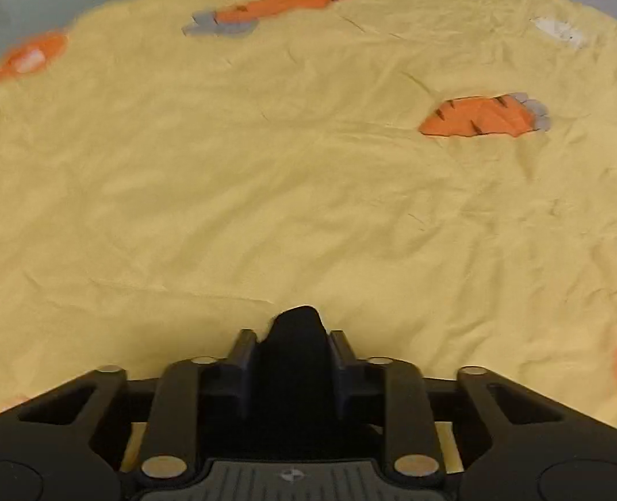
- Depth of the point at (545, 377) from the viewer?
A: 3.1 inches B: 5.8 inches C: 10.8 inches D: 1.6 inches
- B
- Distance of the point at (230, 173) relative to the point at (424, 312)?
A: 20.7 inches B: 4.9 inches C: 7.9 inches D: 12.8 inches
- B
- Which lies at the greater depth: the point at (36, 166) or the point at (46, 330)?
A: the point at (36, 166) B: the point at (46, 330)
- A
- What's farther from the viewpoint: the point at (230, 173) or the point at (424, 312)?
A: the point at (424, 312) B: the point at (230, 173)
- B
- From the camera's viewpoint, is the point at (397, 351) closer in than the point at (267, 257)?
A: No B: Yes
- B
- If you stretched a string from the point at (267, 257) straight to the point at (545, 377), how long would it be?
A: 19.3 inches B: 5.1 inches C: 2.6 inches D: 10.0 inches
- B
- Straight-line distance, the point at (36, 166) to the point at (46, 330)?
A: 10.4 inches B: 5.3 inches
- B
